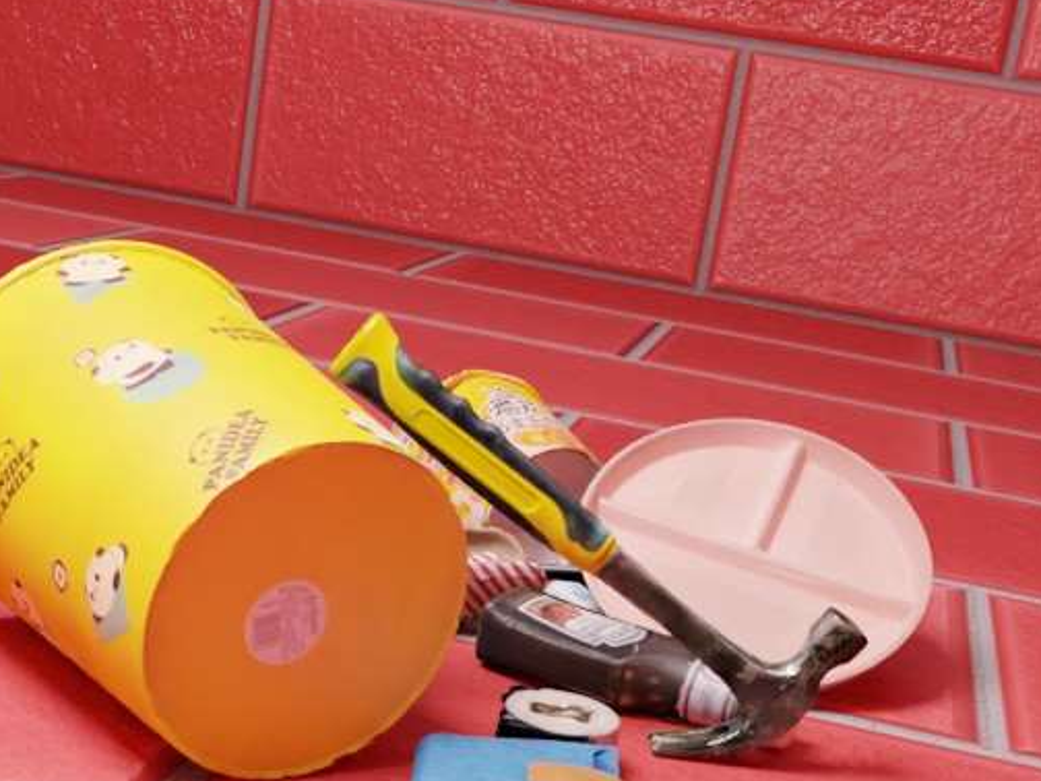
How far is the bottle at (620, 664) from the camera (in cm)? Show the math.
Opposite edges: (476, 625), (735, 699)
Real size ~ 16.0 cm
Size in pixels = sqrt((735 - 476)**2 + (699 - 625)**2) = 269 px
Focal length ~ 1900 px
Distance = focal length * real size / size in pixels = 1900 * 16.0 / 269 = 113.0 cm
